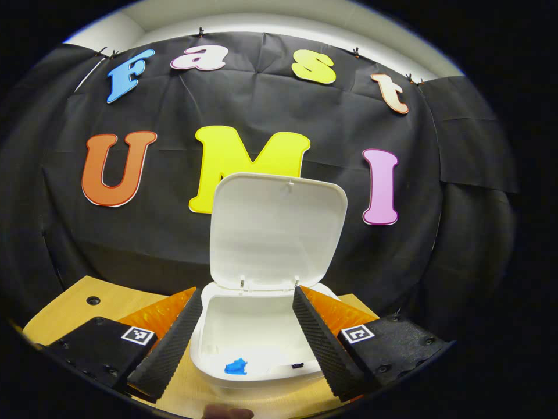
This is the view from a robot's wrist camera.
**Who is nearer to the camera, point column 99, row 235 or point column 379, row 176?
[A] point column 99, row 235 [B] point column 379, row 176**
[A] point column 99, row 235

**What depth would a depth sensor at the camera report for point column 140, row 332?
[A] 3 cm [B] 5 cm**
[B] 5 cm

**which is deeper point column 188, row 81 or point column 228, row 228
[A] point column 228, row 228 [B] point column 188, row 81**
[B] point column 188, row 81

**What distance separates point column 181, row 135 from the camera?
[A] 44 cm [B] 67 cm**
[A] 44 cm

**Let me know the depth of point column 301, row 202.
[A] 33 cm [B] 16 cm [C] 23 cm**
[C] 23 cm

